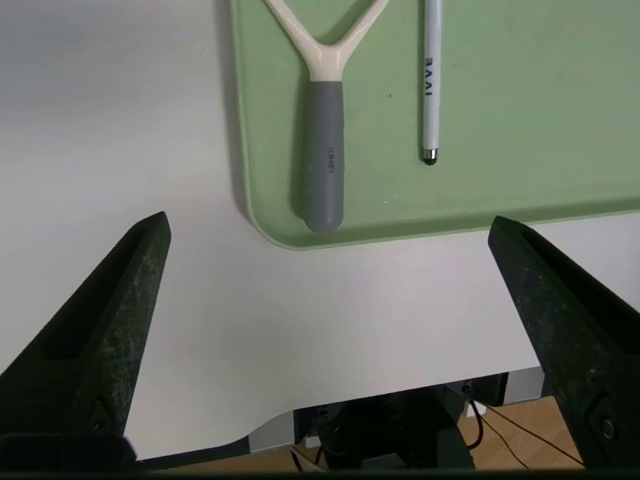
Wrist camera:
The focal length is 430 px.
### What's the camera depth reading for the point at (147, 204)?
24.1 cm

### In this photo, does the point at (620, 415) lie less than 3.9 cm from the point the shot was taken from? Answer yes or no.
No

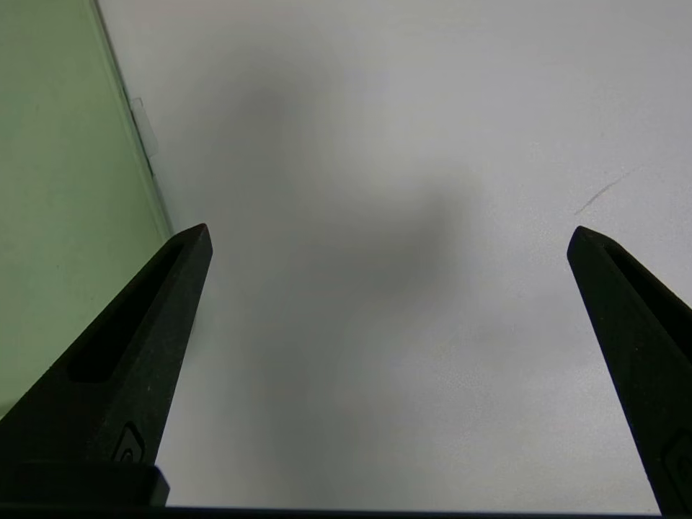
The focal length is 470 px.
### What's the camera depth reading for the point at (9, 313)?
26.5 cm

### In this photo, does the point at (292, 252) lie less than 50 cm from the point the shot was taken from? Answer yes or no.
Yes

